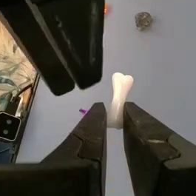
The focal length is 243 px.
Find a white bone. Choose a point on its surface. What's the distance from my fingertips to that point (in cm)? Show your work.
Where the fingertips would meet: at (112, 116), depth ≈ 10.9 cm
White bone: at (118, 98), depth ≈ 10.6 cm
Ahead = object depth - fingertip depth = 10.6 - 10.9 = -0.3 cm
Right of the fingertips ≈ 0.2 cm
Down from the fingertips ≈ -0.8 cm
Straight-line distance = √(ahead² + right² + down²) = √((-0.3)² + 0.2² + (-0.8)²) = 0.9 cm
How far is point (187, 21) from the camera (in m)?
0.277
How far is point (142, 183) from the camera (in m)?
0.077
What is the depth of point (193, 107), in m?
0.226
